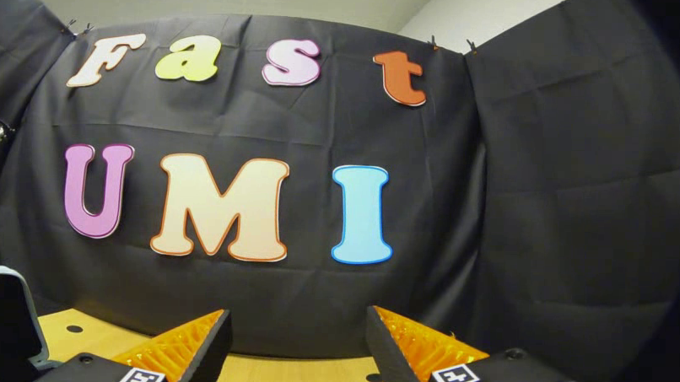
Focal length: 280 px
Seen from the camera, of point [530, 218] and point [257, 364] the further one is point [530, 218].
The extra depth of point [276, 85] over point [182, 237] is 9.0 cm.
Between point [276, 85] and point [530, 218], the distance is 47.0 cm.
